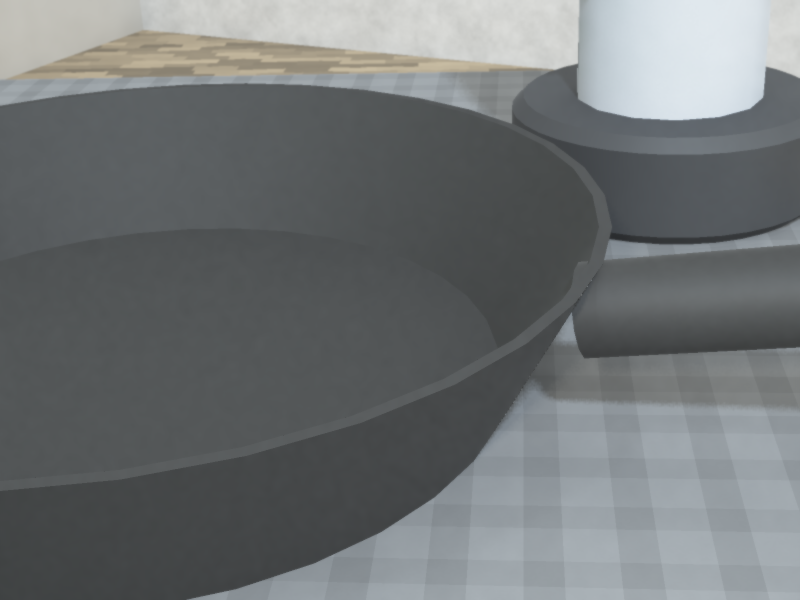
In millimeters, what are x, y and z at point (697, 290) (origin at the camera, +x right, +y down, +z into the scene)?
(62, -2, 262)

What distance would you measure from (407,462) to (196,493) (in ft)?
0.152

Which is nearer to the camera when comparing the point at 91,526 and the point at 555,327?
the point at 91,526

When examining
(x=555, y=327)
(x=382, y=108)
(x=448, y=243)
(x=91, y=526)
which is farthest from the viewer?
(x=382, y=108)

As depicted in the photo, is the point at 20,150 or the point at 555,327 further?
the point at 20,150

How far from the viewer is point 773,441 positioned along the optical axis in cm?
29.1

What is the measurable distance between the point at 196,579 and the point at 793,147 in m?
0.239

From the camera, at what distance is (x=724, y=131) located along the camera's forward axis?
385 millimetres

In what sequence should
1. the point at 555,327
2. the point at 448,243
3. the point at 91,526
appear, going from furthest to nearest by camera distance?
the point at 448,243 > the point at 555,327 > the point at 91,526

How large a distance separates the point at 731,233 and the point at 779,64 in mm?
2772

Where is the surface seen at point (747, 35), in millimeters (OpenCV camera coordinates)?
(108, -82, 392)

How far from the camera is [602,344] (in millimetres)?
273

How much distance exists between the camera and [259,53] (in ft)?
11.646

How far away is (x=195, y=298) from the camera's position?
14.37 inches

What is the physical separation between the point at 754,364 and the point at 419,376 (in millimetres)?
86

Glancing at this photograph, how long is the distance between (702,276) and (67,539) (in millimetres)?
136

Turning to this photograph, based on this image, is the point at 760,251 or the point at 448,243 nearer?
the point at 760,251

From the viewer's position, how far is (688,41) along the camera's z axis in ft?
1.267

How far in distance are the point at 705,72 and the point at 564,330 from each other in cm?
10.4

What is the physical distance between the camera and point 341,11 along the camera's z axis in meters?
3.510

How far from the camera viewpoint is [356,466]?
0.761 feet

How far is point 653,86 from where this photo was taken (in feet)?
1.295

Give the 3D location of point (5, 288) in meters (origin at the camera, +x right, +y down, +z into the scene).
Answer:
(-0.118, -0.003, 0.377)
